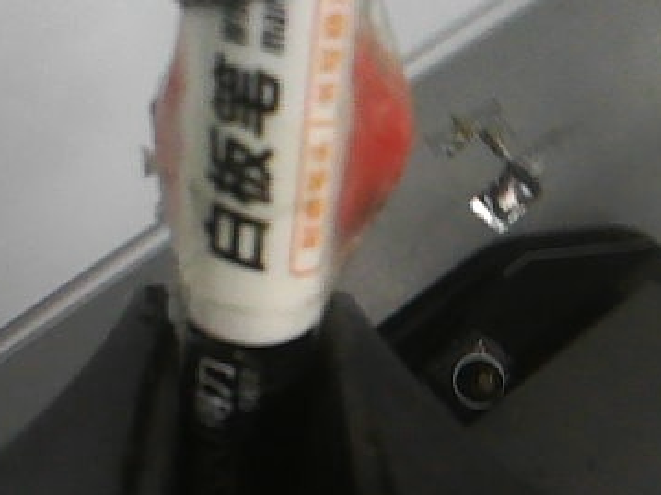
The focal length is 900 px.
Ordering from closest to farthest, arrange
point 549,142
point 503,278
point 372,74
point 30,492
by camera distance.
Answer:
point 30,492
point 372,74
point 503,278
point 549,142

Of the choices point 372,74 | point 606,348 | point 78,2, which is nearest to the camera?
point 372,74

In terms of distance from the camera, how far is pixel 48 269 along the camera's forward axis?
34.3cm

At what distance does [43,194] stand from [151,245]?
64 mm

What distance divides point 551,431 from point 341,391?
763 millimetres

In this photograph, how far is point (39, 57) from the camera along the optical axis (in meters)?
0.265

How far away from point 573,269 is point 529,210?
143 millimetres

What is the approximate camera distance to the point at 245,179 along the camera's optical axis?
84 mm

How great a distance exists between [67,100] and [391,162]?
0.678 feet

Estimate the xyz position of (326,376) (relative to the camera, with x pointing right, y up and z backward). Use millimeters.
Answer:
(-1, -14, -99)

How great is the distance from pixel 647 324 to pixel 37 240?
2.206 feet

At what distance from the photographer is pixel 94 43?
273 mm

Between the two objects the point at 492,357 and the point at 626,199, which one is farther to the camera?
the point at 626,199

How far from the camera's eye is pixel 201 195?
0.087 m

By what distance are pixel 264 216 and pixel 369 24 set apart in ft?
0.070

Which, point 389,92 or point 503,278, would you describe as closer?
point 389,92

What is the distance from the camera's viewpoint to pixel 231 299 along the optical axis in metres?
0.092

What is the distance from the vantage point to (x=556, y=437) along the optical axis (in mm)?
810

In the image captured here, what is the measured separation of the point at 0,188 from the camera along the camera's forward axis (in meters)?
0.297

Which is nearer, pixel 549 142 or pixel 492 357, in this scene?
pixel 492 357

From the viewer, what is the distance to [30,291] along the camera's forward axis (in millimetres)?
346

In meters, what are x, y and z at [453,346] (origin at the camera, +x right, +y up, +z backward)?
(0.123, -0.098, -0.942)

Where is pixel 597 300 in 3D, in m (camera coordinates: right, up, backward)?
(0.271, -0.052, -0.968)
